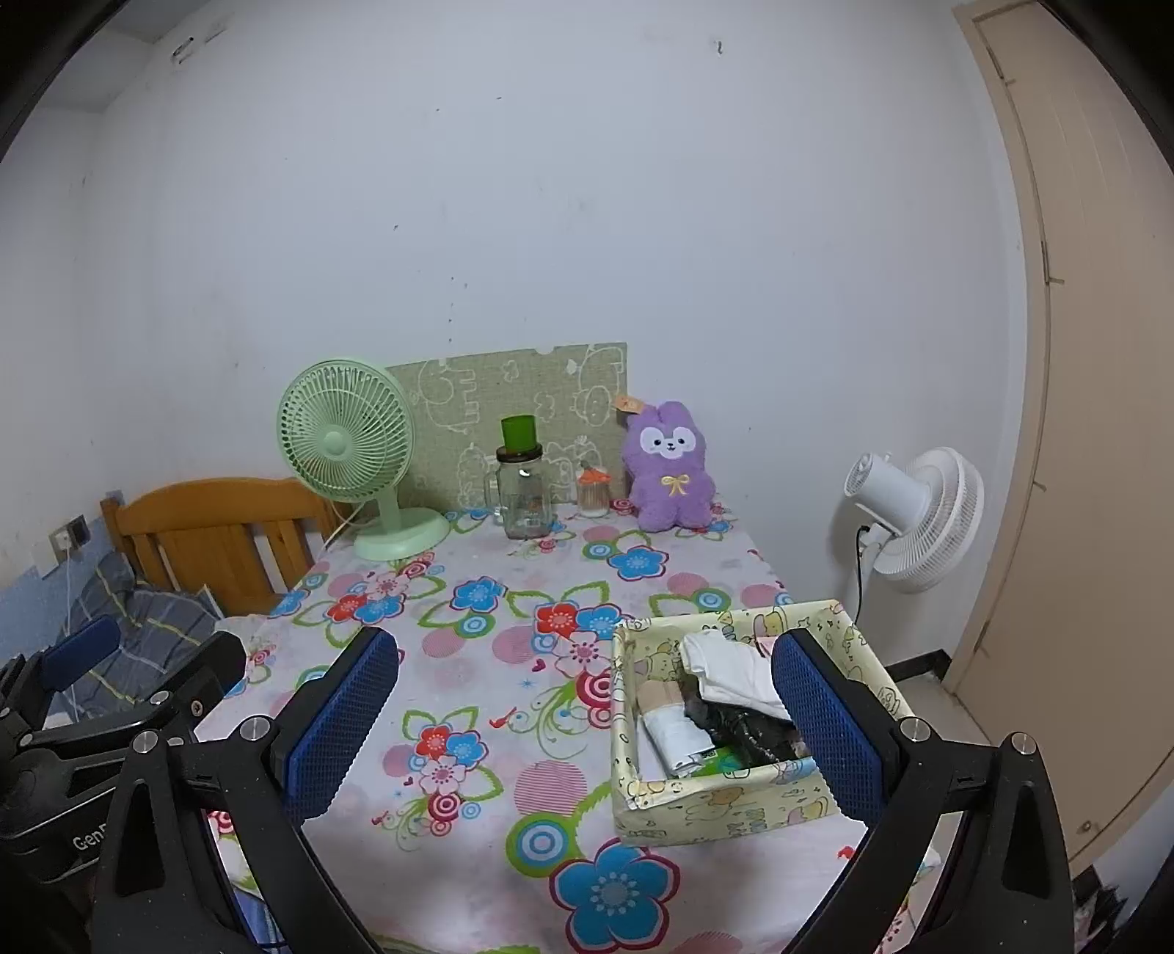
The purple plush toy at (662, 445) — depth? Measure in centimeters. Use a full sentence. The purple plush toy at (662, 445) is at a depth of 70.9 centimeters.
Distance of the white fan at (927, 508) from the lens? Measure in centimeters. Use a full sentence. The z-distance from the camera to the white fan at (927, 508) is 63.9 centimeters.
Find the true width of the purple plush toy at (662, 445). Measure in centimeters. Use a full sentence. The breadth of the purple plush toy at (662, 445) is about 12.1 centimeters.
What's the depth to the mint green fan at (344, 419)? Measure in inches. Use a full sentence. From where the picture was taken, the mint green fan at (344, 419) is about 21.4 inches away.
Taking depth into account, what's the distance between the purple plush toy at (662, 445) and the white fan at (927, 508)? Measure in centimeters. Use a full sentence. The purple plush toy at (662, 445) and the white fan at (927, 508) sit about 50.5 centimeters from each other.
